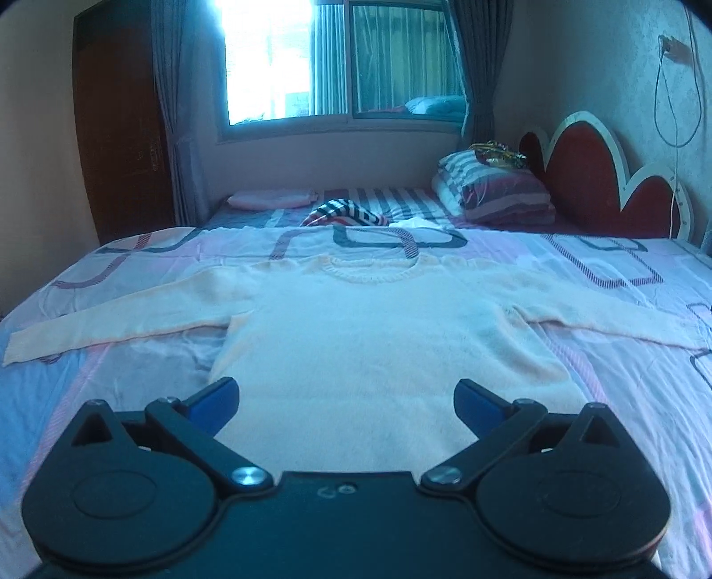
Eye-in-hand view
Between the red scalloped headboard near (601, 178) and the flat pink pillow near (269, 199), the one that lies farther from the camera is the flat pink pillow.
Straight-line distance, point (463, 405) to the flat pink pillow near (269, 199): 6.0 ft.
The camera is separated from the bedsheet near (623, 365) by 1.0 ft.
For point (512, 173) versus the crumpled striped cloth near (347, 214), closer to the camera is the crumpled striped cloth near (347, 214).
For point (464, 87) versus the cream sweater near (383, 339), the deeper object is point (464, 87).
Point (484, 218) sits 4.7 ft from the camera.
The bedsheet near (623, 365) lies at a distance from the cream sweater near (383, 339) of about 1.0 ft.
